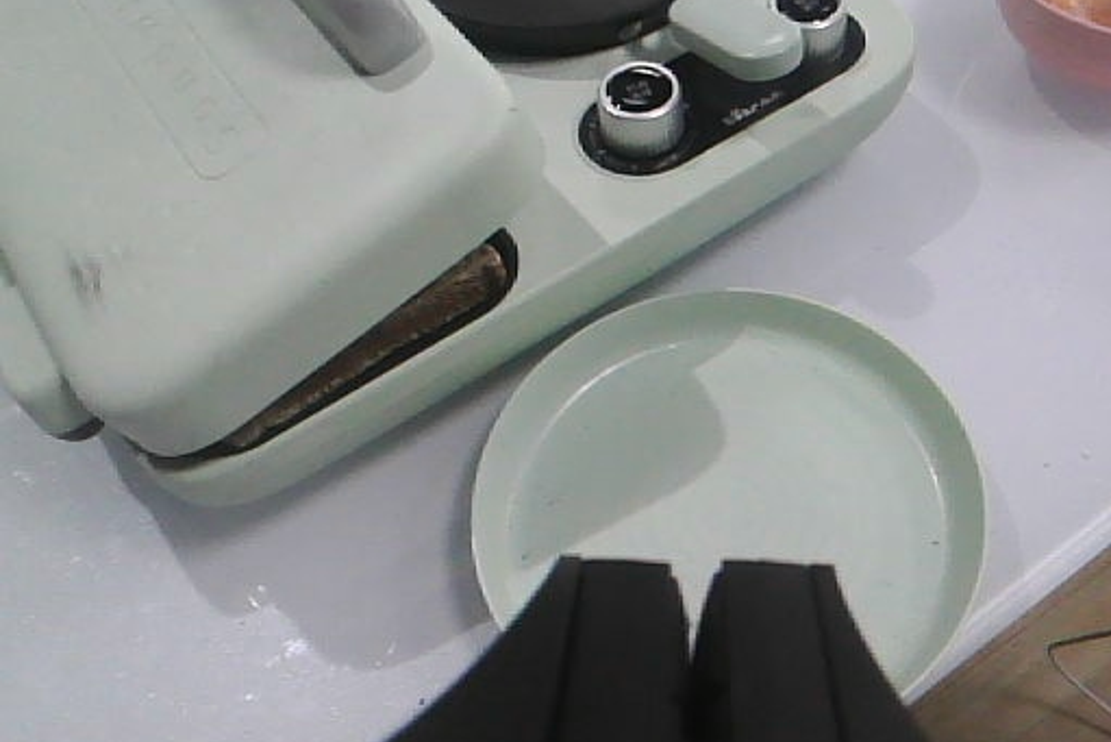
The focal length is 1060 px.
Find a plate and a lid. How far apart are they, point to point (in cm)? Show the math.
Plate: pixel (712, 427), depth: about 41.3 cm
Lid: pixel (225, 194), depth: about 33.5 cm
Gap across the image: about 17.1 cm
Depth gap = 41.3 - 33.5 = 7.8 cm
Distance = sqrt(gap across the image^2 + depth gap^2) = sqrt(17.1^2 + 7.8^2) = 18.8 cm
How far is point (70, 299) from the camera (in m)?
0.331
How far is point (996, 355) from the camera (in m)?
0.436
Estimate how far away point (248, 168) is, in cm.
33.7
